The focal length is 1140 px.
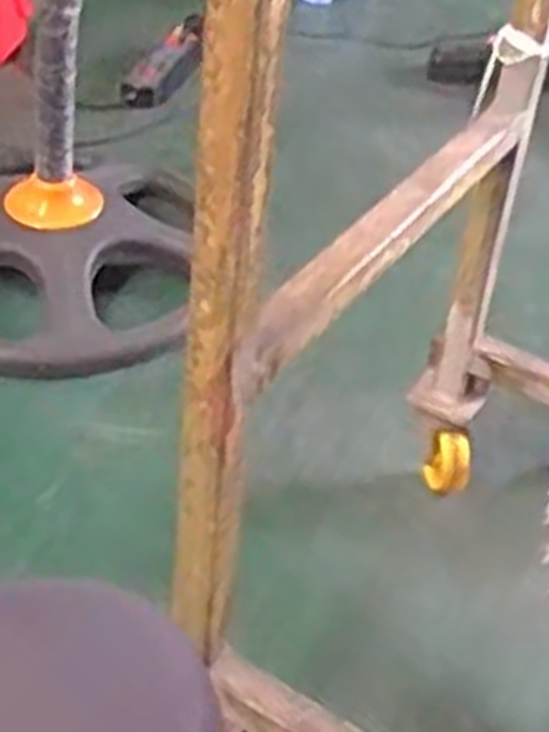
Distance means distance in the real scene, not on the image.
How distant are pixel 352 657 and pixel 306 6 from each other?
1400 millimetres

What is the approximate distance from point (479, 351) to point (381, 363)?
0.737ft

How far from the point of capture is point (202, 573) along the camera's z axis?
0.738 m

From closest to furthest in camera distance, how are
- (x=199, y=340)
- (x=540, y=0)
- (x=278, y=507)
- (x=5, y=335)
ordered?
(x=199, y=340) → (x=540, y=0) → (x=278, y=507) → (x=5, y=335)

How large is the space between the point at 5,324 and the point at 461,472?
21.34 inches

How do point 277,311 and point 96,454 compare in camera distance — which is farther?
point 96,454

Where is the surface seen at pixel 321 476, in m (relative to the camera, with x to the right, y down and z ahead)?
(0.047, 0.111, 1.185)

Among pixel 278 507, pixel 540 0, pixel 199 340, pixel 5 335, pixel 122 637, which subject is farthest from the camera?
pixel 5 335

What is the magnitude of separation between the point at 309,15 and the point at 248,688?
148.6 centimetres

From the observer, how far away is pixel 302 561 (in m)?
1.082

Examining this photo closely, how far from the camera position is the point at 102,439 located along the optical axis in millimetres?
1203

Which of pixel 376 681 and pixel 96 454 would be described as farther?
pixel 96 454

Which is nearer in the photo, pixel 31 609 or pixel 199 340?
pixel 31 609

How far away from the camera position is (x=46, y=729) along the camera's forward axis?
0.393 meters

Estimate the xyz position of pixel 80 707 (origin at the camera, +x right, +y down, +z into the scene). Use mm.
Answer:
(-66, 115, 394)

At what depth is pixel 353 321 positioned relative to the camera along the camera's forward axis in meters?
1.304

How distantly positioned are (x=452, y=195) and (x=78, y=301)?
23.76 inches

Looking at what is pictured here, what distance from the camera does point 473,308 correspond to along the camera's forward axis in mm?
1099

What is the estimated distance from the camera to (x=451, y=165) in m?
0.864

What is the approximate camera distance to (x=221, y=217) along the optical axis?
574 mm

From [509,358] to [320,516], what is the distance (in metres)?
0.239

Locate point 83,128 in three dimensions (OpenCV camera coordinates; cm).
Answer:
(-28.8, -35.8, 167.9)

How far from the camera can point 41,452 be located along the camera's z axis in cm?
117.9
